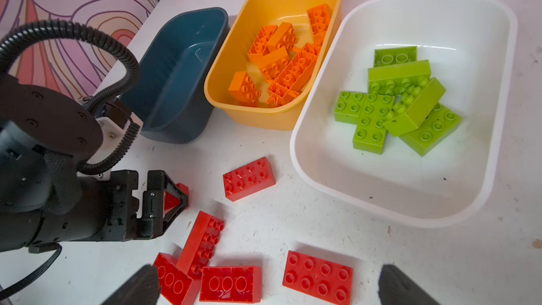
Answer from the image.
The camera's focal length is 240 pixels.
Prompt: If the two vertical halves of the frame changed places, would the white container located at (427, 191) be found to the right of the centre line?
A. no B. yes
Response: A. no

Prompt: If a tag for the gripper must sit beside it facing the studs-up red brick located at (315, 277), should it go on the gripper's right or left side?
A. right B. left
Response: A. right

